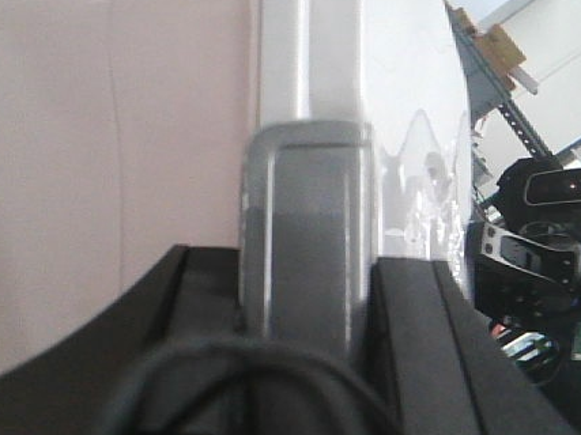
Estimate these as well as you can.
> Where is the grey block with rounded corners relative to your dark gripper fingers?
between the fingers
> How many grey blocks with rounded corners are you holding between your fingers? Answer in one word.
One
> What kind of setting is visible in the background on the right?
a cluttered workshop or lab
> Where along the depth axis is the surface at x=219, y=363, counting from the camera (cm)?
8.2 centimeters
